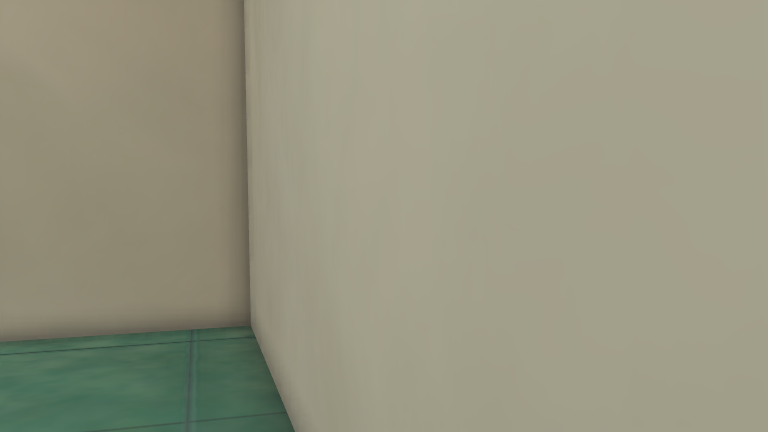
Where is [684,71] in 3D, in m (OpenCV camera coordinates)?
(0.043, -0.021, 0.097)

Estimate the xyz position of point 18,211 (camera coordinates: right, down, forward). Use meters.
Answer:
(-0.470, -0.006, 0.865)

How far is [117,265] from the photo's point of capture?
89.9 cm

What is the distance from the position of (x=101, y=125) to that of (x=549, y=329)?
86.8cm

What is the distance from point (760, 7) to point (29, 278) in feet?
3.090

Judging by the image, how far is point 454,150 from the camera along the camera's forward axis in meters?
0.184

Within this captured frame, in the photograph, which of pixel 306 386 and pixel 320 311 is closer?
pixel 320 311

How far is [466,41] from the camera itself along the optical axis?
0.174m

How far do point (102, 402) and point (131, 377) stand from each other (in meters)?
0.083

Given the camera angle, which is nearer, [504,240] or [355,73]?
[504,240]

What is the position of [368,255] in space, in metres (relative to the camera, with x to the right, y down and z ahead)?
(-0.006, 0.016, 0.280)

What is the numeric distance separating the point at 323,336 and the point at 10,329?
2.163 feet

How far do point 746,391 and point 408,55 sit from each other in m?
0.159

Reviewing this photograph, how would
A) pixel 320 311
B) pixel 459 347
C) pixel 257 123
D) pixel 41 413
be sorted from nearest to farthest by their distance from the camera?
1. pixel 459 347
2. pixel 320 311
3. pixel 41 413
4. pixel 257 123

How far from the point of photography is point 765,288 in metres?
0.084

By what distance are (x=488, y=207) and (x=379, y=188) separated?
0.333 feet

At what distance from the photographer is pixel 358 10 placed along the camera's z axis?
0.287m

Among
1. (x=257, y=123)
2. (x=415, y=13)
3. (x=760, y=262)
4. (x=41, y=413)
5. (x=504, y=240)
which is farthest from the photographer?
(x=257, y=123)

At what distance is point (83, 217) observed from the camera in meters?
0.886

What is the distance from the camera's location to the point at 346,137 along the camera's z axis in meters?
0.316

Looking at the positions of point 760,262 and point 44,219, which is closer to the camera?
point 760,262

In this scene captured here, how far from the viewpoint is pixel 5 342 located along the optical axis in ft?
2.820

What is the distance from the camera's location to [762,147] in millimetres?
84
